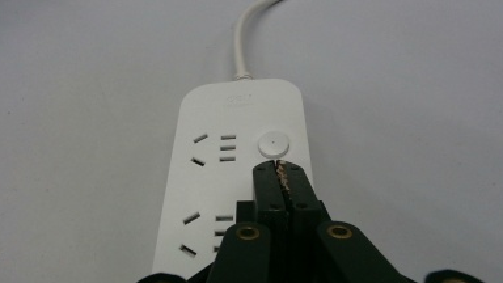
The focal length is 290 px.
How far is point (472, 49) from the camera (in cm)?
19.3
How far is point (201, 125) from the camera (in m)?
0.14
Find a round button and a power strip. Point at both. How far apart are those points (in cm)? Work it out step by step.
Round button: pixel (274, 140), depth ≈ 13.2 cm
Power strip: pixel (241, 129), depth ≈ 13.9 cm
Difference across the image ≈ 1.7 cm
Depth difference = 13.9 - 13.2 = 0.7 cm
Total distance = √(difference across the image² + depth difference²) = √(1.7² + 0.7²) = 1.8 cm
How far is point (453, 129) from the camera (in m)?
0.16
